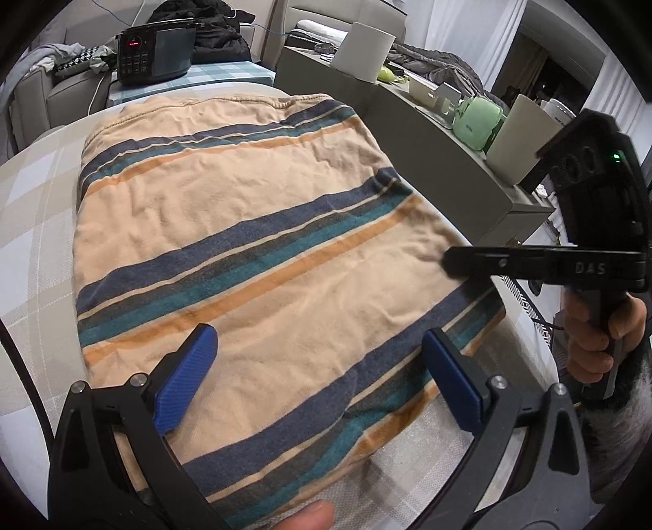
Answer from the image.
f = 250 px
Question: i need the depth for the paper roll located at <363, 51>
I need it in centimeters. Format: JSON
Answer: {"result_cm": 40.7}

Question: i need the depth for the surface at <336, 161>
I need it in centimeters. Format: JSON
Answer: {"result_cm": 21.3}

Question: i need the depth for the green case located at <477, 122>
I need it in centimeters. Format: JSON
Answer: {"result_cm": 34.0}

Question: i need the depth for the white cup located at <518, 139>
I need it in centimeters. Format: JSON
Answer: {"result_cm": 27.9}

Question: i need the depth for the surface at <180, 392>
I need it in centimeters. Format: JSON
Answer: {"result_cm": 7.0}

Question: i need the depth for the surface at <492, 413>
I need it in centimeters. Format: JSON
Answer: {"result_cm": 5.1}

